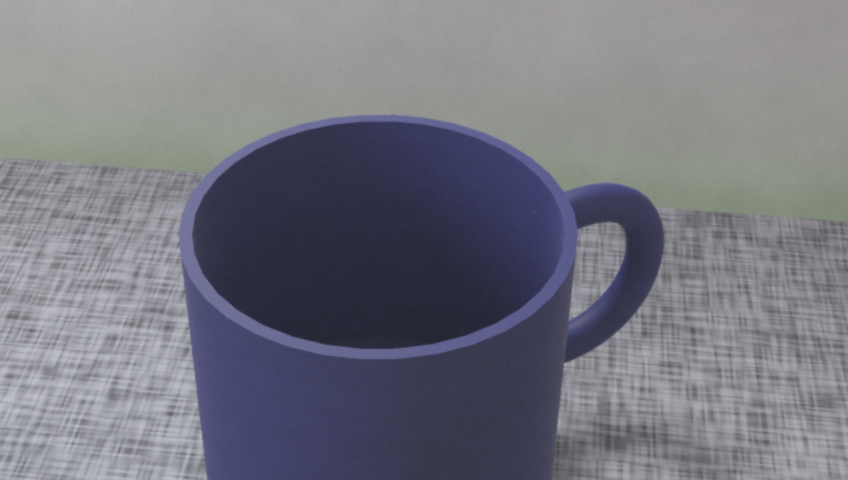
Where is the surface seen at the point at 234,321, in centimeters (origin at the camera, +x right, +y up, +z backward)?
(-4.0, -1.7, -29.2)

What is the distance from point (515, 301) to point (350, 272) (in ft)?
0.16

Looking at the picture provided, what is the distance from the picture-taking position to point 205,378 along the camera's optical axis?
0.32 m

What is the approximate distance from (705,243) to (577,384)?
0.08m

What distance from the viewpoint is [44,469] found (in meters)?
0.36

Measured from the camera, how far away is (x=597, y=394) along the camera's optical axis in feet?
1.28

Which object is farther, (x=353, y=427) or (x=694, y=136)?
(x=694, y=136)

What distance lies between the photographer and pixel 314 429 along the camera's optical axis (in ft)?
0.98

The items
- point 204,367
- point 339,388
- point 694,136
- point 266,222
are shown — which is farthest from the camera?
point 694,136

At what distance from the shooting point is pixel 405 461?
0.994 feet

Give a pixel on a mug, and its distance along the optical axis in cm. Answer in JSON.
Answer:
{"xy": [394, 278], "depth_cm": 38.4}

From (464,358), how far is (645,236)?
0.288 feet

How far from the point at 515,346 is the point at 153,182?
0.20 metres

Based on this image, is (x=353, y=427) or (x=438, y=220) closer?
(x=353, y=427)

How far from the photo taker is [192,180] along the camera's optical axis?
46.7 centimetres

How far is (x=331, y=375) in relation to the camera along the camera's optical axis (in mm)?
288

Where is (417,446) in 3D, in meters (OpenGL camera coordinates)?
(-0.001, -0.044, -0.301)

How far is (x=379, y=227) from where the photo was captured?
373 millimetres
